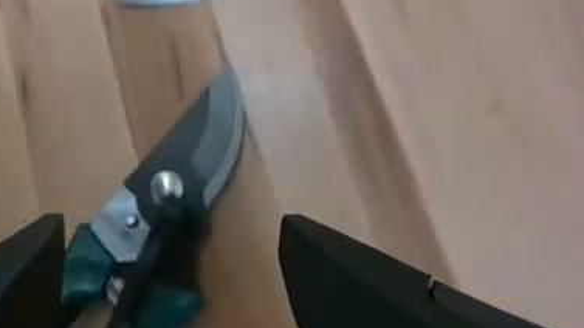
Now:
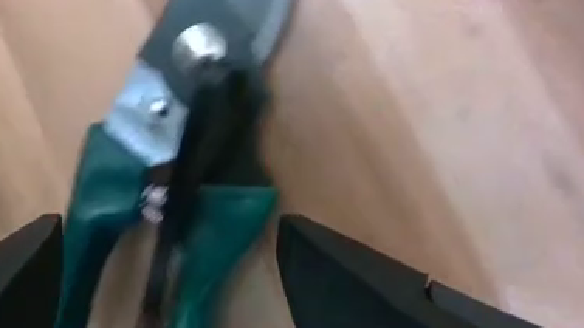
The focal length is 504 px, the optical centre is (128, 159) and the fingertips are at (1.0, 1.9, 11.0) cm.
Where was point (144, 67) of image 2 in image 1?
[126, 190]
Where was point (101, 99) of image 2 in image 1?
[91, 206]
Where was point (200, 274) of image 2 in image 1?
out of view
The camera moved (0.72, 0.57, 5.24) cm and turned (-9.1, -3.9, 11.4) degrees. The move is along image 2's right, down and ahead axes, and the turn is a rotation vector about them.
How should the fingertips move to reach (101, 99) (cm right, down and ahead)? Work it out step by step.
Match in image 1: (91, 206)
Lens distortion: small
Corrected for the turn = (91, 206) rotated by (9.1, 3.9, -11.4) degrees = (127, 129)
Parallax in y = 129 − 99 = 30 px
Pixels from centre = 129 − 159 = -30 px
Depth = (focal length × move down − pixels from centre × move ahead) / parallax = (504 × 0.57 − (-30) × 5.24) / 30 = (287.28 − (-157.2)) / 30 = 444.48 / 30 = 14.8 cm
Right of the camera = (x − centre x) × depth / focal length = (101 − 128) × 14.8 / 504 = -0.8 cm
Down from the camera = (y − centre y) × depth / focal length = (99 − 159) × 14.8 / 504 = -1.8 cm
From the fingertips = (right, down, depth) − fingertips = (-0.8, -1.8, 14.8) − (1.0, 1.9, 11.0) = (-1.8, -3.7, 3.8) cm
Would the fingertips close on that exact spot? no
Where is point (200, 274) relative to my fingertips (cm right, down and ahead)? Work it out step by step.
Match in image 1: out of view, so can't triangulate
Depth ≈ 11.7 cm
Right of the camera = (x − centre x) × depth / focal length = (200 − 128) × 11.7 / 504 = 1.7 cm
Down from the camera = (y − centre y) × depth / focal length = (274 − 159) × 11.7 / 504 = 2.7 cm
From the fingertips = (right, down, depth) − fingertips = (1.7, 2.7, 11.7) − (1.0, 1.9, 11.0) = (0.7, 0.8, 0.7) cm
Would the fingertips close on that exact spot? yes
